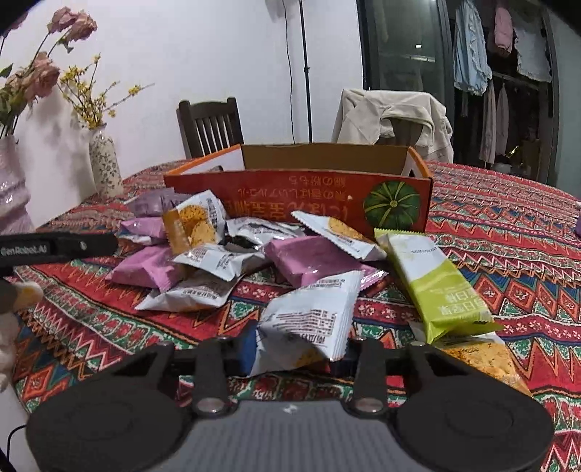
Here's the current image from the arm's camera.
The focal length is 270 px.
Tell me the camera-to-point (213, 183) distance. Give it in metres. 0.304 metres.
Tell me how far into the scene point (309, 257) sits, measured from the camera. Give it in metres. 0.210 metres.
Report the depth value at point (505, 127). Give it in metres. 2.044 metres.
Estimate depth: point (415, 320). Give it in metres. 0.176 metres.
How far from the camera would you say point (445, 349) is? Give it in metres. 0.137 metres.
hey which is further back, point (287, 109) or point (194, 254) Point (287, 109).
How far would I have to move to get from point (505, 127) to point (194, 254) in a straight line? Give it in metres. 3.456 metres.
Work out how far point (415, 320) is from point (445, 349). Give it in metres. 0.041 metres.
